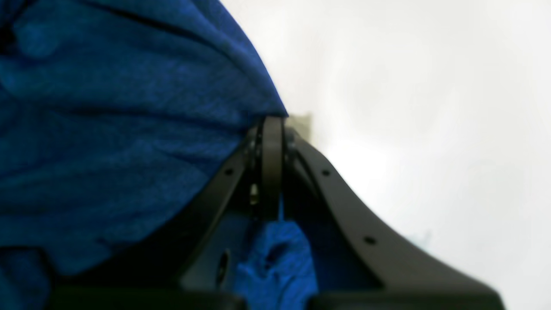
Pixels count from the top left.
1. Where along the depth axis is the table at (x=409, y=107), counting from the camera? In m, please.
0.117 m
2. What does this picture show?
A dark gripper is reaching in from the bottom of the view over crumpled blue fabric lying on a plain, pale surface.
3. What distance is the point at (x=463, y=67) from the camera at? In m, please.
0.112 m
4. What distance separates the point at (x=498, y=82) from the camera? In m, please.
0.115 m
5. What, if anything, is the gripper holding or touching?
Its fingertips appear to be at the edge of a piece of blue fabric.
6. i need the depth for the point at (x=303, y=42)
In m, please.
0.106 m
